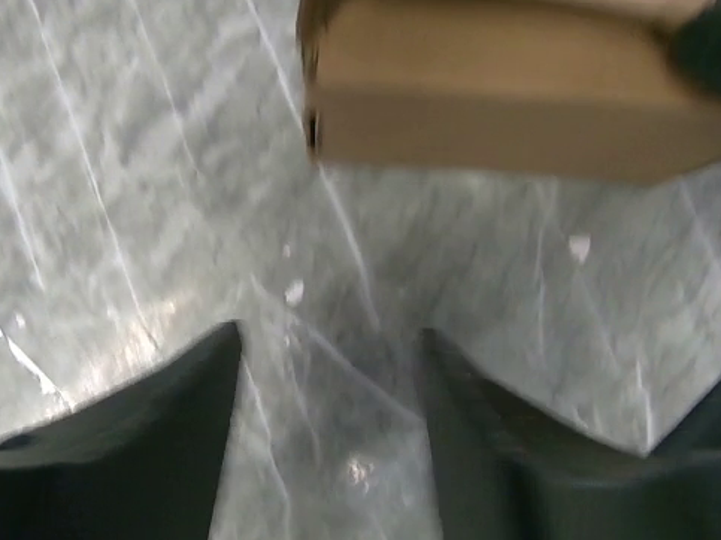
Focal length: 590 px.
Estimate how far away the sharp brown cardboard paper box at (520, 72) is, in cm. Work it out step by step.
Real size ≈ 8.9 cm
Edge pixels: (302, 53), (699, 89)
Size in the image = √((699 − 302)² + (89 − 53)²) = 399 px
Depth = focal length × real size / size in the image = 590 × 8.9 / 399 = 13.2 cm
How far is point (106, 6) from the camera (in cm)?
21.0
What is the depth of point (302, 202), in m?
0.211
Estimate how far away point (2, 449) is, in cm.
7.3
